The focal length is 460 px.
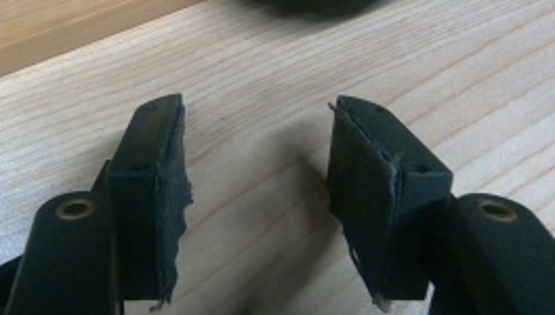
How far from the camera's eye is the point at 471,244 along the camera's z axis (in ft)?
0.216

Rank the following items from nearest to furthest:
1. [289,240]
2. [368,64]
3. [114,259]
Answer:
[114,259] < [289,240] < [368,64]

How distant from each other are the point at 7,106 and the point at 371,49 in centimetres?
10.1

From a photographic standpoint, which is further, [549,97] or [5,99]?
[549,97]

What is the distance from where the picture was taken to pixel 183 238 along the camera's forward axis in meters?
0.103

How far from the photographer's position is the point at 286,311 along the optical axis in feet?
0.327

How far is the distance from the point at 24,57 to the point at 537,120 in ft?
0.452

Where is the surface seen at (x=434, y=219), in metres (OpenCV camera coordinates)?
(0.024, 0.009, 0.075)

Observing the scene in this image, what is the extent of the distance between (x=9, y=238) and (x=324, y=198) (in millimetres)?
73

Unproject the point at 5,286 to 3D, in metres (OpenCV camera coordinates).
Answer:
(-0.039, 0.019, 0.063)

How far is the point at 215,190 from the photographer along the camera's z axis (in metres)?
0.109

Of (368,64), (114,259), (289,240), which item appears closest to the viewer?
(114,259)

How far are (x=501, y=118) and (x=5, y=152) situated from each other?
129 millimetres

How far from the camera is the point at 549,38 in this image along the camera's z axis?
5.66 inches

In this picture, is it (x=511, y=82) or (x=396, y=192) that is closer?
(x=396, y=192)

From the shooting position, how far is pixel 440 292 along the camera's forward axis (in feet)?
0.242

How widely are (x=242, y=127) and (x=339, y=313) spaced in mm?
49

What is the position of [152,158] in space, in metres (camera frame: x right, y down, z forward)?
(-0.020, 0.000, 0.071)

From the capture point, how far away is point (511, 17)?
0.479 ft

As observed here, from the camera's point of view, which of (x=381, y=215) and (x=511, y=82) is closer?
(x=381, y=215)

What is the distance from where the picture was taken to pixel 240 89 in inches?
4.81

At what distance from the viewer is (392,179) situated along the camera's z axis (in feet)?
0.240

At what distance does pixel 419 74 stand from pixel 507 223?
0.233ft
